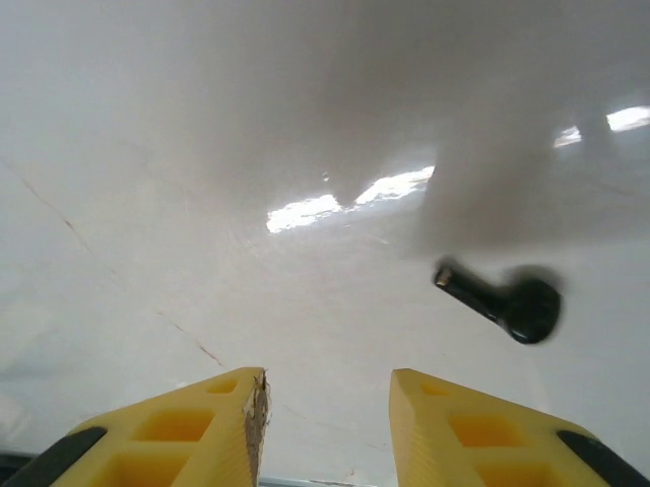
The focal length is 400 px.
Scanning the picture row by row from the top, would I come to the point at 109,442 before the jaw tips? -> no
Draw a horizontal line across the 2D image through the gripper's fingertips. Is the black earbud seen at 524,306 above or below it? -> above
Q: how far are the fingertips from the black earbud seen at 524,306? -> about 54 mm
